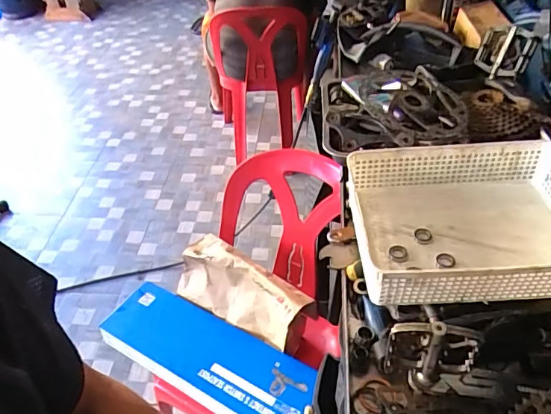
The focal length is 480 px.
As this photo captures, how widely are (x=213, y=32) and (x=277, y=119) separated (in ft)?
2.302

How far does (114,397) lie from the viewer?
1.285ft

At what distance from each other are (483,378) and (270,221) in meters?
1.448

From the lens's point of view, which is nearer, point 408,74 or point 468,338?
point 468,338

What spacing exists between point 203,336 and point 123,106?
201.5cm

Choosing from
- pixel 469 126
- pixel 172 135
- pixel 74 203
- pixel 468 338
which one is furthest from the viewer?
pixel 172 135

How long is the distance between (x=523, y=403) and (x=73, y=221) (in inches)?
79.77

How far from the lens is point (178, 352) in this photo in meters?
1.071

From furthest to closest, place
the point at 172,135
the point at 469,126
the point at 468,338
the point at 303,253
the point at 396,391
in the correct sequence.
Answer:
1. the point at 172,135
2. the point at 303,253
3. the point at 469,126
4. the point at 396,391
5. the point at 468,338

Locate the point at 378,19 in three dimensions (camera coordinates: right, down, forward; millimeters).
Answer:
(303, -552, 1398)

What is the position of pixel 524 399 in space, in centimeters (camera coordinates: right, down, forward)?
(29.0, 22.3, 55.9)

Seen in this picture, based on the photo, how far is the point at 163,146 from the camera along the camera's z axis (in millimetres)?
2423

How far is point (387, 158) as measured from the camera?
761mm

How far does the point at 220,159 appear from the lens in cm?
232.5

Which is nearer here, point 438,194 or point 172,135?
point 438,194

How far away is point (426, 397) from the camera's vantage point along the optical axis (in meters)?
0.574

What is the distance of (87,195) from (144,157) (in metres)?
0.335

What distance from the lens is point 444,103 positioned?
89.0 cm

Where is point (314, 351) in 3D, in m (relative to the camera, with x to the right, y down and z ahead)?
(0.094, 0.347, 1.152)

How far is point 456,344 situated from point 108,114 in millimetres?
2510

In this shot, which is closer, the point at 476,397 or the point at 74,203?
the point at 476,397

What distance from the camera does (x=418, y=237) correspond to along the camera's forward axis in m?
0.717

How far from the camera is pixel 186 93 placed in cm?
278.6
